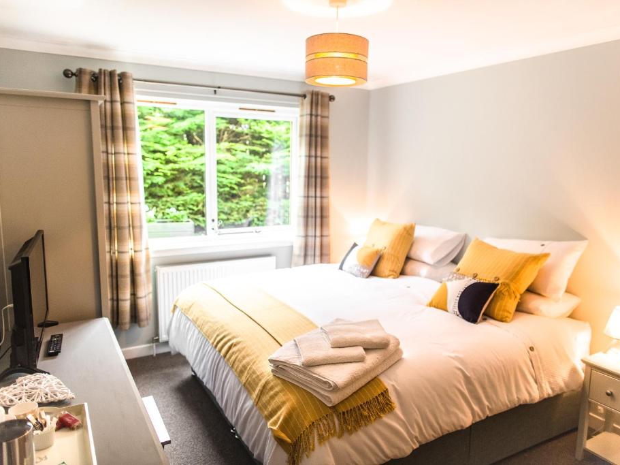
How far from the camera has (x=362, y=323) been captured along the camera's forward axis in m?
2.29

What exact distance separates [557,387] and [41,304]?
274cm

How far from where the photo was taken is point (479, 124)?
11.5 feet

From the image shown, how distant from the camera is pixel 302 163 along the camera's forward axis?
4250mm

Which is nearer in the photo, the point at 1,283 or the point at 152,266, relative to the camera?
the point at 1,283

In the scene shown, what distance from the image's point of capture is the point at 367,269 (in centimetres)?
356

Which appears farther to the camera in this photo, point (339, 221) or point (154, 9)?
point (339, 221)

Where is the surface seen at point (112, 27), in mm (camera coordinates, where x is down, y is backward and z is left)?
(-1288, -2893, 1239)

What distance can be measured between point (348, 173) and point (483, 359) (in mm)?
2760

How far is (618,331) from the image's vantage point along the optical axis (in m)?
2.32

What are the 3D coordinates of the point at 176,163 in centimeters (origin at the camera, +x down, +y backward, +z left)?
(-60, -398, 116)

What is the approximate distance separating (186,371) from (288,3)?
2.67 m

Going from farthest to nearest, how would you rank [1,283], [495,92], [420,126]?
[420,126] > [495,92] > [1,283]

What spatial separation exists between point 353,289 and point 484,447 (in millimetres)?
1278

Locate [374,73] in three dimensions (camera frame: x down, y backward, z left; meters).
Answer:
(-1.44, -4.13, -0.59)

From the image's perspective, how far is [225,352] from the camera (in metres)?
2.39

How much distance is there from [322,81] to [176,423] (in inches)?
87.8

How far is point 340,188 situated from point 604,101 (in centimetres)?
245

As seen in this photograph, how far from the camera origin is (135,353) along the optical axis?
3.79 meters

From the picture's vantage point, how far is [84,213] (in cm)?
242

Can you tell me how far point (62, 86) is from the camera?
332 cm

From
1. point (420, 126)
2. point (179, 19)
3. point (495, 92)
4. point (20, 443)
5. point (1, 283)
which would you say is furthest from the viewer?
point (420, 126)

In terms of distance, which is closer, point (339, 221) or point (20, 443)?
point (20, 443)
